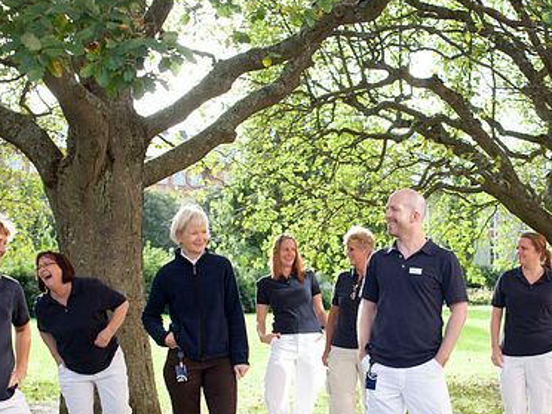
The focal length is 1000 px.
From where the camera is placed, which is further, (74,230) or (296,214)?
(296,214)

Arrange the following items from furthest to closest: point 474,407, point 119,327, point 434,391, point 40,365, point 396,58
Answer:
point 40,365
point 396,58
point 474,407
point 119,327
point 434,391

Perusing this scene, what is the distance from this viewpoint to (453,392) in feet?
54.8

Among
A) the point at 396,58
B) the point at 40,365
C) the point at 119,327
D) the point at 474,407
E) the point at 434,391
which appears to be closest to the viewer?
the point at 434,391

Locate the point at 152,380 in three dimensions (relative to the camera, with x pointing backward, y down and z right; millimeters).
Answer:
(-9703, 1677, -1190)

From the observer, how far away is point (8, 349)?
6.30 metres

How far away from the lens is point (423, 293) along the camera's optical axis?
6.44 m

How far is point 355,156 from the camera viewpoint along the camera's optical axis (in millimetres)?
18930

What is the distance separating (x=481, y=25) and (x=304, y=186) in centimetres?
688

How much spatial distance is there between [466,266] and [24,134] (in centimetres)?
1518

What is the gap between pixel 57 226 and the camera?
31.4ft

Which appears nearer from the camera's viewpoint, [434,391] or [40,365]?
[434,391]

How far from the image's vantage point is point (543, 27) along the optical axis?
11291 mm

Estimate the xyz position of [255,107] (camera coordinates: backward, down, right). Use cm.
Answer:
(-1000, -99, -19)

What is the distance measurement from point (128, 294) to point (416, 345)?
12.5ft

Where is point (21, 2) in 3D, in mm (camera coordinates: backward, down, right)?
(-6474, -1280, -1585)

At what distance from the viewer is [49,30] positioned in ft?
20.6

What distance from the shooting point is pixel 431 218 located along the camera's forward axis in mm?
25080

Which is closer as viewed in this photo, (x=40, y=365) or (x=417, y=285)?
(x=417, y=285)

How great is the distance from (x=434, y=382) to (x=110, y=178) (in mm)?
4152

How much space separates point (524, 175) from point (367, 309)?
676 inches

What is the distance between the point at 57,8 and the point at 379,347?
2928mm

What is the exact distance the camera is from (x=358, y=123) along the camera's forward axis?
61.9 ft
